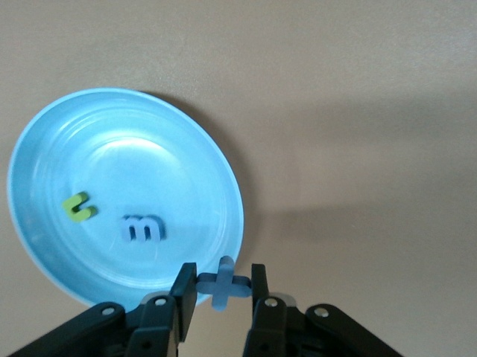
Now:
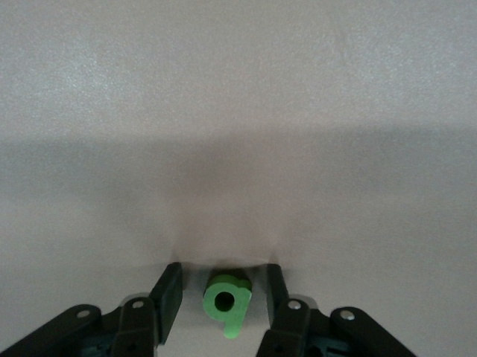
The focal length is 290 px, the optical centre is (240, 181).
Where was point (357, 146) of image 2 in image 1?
out of view
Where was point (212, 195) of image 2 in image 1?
out of view
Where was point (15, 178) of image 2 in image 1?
[402, 216]
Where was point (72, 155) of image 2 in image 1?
[444, 201]
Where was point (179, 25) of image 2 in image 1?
out of view
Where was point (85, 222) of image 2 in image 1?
[443, 241]
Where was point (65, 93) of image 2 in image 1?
[448, 165]
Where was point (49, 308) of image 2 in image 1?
[405, 293]
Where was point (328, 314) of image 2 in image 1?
on the gripper
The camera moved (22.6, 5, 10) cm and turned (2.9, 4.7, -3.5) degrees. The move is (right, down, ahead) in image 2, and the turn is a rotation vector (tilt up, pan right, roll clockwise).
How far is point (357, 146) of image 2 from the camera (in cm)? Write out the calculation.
In image 1: out of view, so can't triangulate
Depth: about 13.6 cm
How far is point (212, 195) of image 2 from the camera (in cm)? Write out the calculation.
In image 1: out of view, so can't triangulate
Depth: about 14.4 cm
